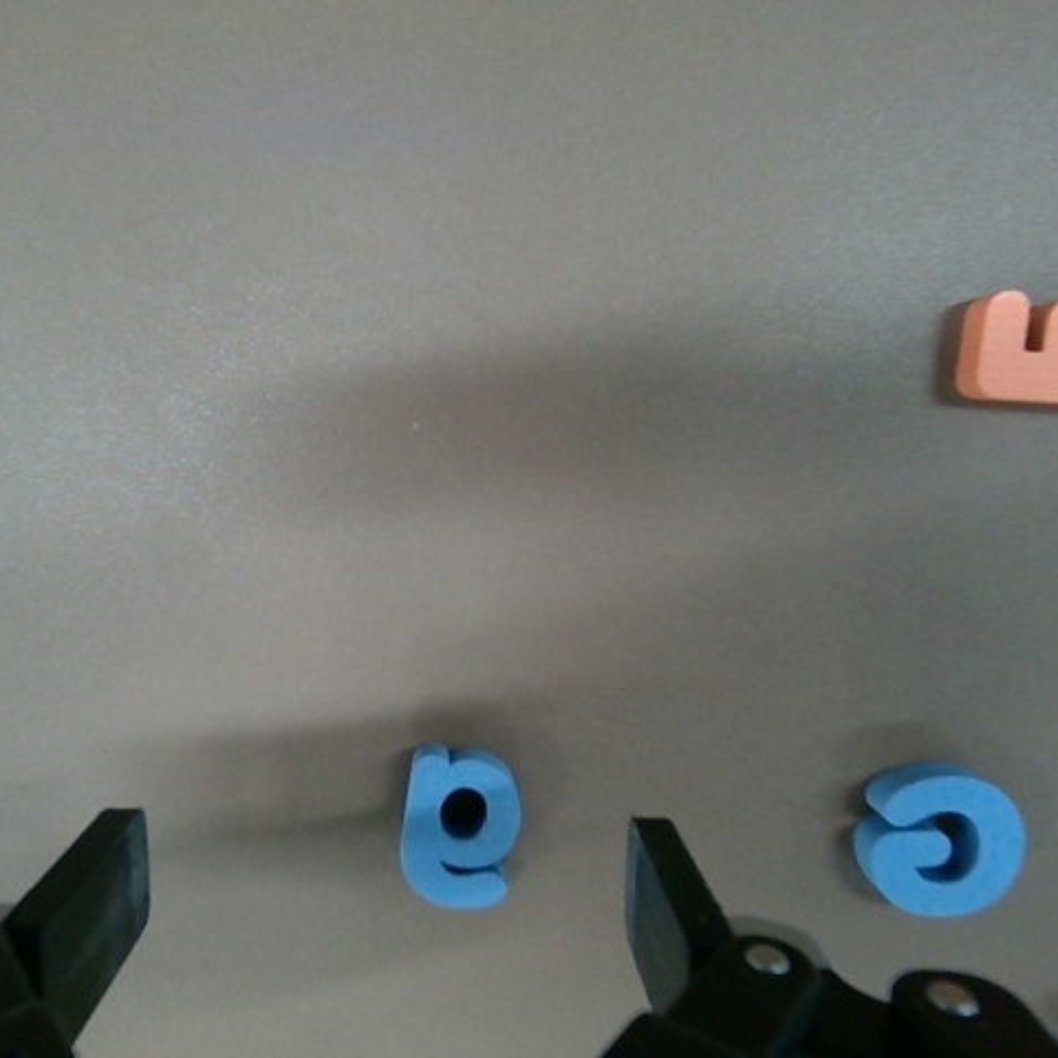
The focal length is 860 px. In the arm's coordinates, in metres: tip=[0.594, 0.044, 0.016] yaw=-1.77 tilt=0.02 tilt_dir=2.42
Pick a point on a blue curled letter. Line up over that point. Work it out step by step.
Blue curled letter: pixel (461, 803)
Where the gripper would land: (391, 835)
Gap right in the image ~ 0.015 m
Gap up in the image ~ 0.002 m
Image right, in the arm's axes = (cos(yaw), sin(yaw)) = (cos(-1.77), sin(-1.77)) = (-0.198, -0.980)
Image up, in the arm's axes = (-sin(yaw), cos(yaw)) = (0.980, -0.198)
Move = gap right * image right + gap up * image up = 0.015 * (-0.198, -0.980) + 0.002 * (0.980, -0.198) = (-0.001, -0.015) m
New position = tip + move = (0.594, 0.044) + (-0.001, -0.015) = (0.593, 0.029) m
Distance to move = sqrt((-0.001)**2 + (-0.015)**2) = 0.015 m
Already lined up (within 0.02 m)? 0.015 < 0.02, so yes
